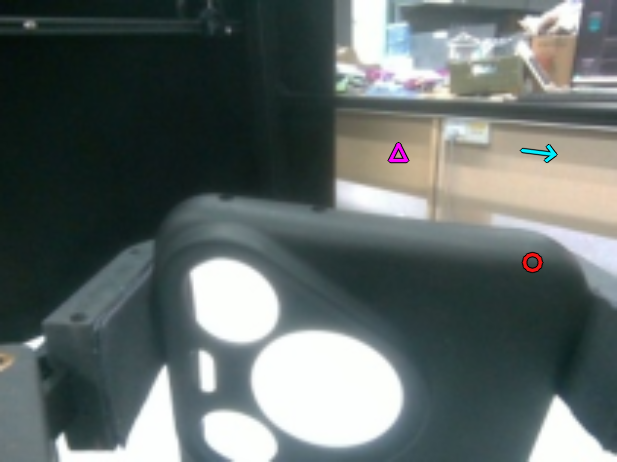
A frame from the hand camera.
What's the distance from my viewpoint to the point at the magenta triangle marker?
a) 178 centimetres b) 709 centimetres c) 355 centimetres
a)

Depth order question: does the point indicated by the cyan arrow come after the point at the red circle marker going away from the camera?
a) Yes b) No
a)

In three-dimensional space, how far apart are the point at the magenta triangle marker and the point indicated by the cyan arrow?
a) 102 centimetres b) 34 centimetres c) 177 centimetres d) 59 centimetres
d)

